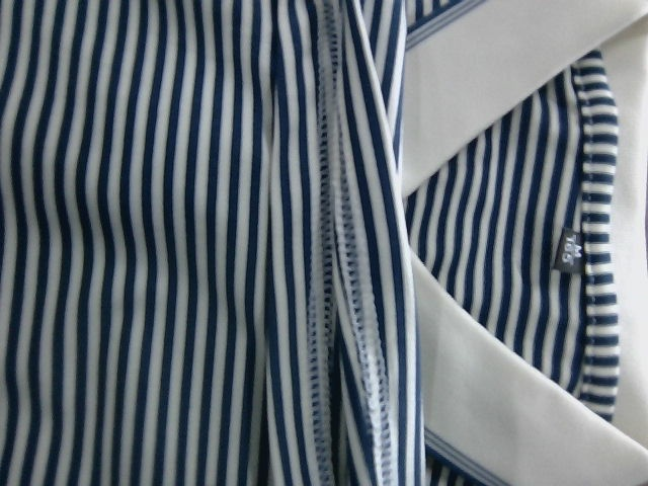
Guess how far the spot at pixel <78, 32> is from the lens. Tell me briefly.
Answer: Somewhere near 0.14m.
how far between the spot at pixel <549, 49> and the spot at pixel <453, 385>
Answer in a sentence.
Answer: I'd say 0.11m.
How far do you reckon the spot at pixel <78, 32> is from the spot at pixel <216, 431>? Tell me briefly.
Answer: ~0.13m
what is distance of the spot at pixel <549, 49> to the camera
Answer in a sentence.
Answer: Its depth is about 0.15m.
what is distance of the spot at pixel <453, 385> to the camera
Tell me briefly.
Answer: About 0.15m.
